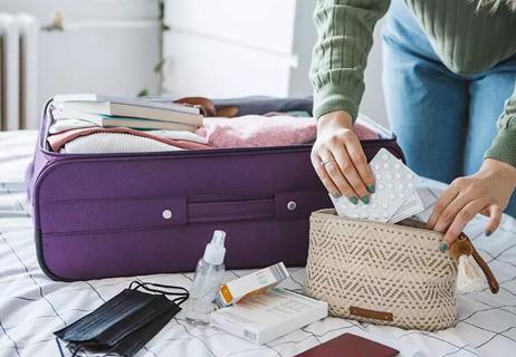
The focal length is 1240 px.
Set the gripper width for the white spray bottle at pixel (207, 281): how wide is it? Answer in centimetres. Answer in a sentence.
To grasp the white spray bottle at pixel (207, 281), the gripper must open about 3.9 cm.
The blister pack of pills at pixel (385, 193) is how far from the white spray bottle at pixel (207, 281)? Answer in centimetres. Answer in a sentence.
In the real scene, the white spray bottle at pixel (207, 281) and the blister pack of pills at pixel (385, 193) are separated by 28.2 cm, point to point.
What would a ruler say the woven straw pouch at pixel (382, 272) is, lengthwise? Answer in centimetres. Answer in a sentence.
The physical length of the woven straw pouch at pixel (382, 272) comes to roughly 25.6 cm.
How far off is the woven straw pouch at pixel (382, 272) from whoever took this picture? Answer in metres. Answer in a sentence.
From the viewpoint of this photo, the woven straw pouch at pixel (382, 272) is 1.707 m away.
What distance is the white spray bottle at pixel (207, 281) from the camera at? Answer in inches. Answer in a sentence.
The white spray bottle at pixel (207, 281) sits 69.2 in from the camera.
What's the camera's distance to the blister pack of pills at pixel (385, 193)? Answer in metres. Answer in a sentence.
The depth of the blister pack of pills at pixel (385, 193) is 1.716 m.
